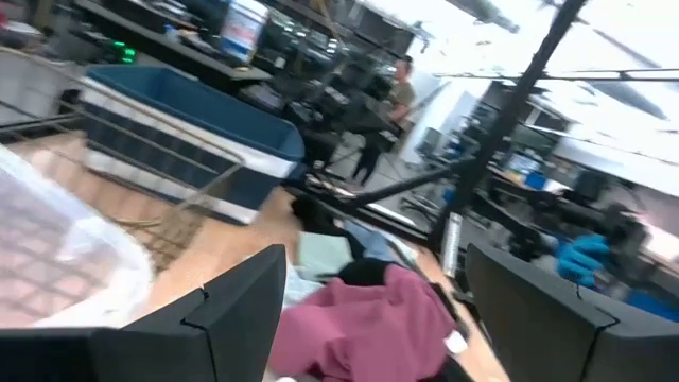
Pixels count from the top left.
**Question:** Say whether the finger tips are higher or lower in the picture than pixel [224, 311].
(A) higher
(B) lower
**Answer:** A

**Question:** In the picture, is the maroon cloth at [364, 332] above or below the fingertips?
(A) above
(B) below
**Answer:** B

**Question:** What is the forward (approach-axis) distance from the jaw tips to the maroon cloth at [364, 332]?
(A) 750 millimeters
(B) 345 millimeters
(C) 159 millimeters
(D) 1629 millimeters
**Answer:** C

